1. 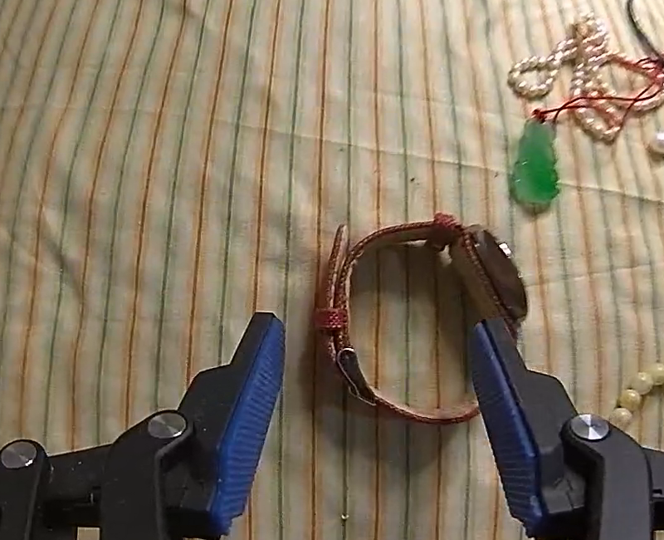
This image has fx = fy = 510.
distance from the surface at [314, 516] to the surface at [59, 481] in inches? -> 3.3
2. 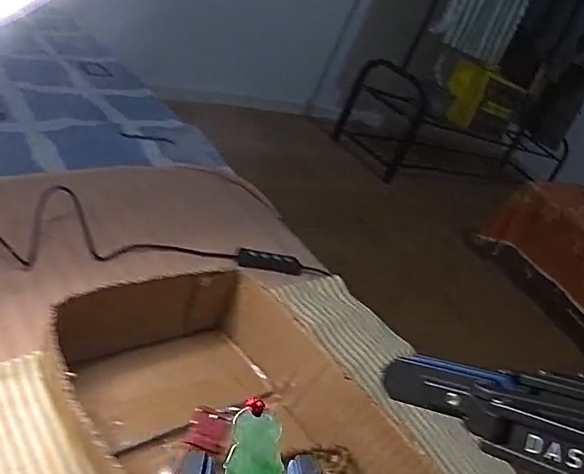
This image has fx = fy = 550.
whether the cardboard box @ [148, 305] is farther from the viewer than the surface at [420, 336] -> No
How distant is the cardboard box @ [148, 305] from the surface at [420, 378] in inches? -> 8.7
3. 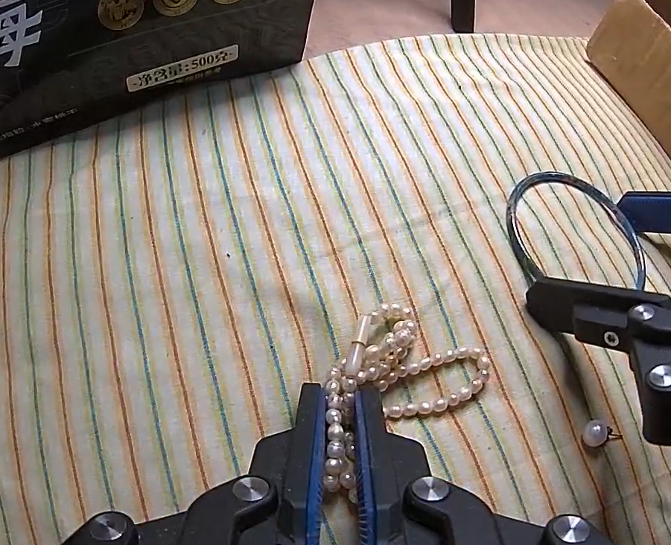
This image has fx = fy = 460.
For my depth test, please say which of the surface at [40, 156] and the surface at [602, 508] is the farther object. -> surface at [40, 156]
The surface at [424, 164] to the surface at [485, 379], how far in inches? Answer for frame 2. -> 85.2
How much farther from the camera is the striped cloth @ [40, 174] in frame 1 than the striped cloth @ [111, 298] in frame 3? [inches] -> 0.9
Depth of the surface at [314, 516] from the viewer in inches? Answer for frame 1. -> 5.4
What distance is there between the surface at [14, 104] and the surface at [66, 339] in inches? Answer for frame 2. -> 20.8
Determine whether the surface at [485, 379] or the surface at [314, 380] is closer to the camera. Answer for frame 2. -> surface at [485, 379]
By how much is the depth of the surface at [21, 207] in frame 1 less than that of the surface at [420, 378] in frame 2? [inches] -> 2.8
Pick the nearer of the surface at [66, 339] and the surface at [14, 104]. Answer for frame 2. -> surface at [66, 339]
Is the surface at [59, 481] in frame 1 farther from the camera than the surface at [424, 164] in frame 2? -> No
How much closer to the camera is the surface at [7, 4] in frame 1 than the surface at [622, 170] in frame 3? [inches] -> 1.3
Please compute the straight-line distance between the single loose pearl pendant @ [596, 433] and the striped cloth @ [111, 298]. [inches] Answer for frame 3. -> 6.2
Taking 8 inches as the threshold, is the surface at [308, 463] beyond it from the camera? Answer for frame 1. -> No
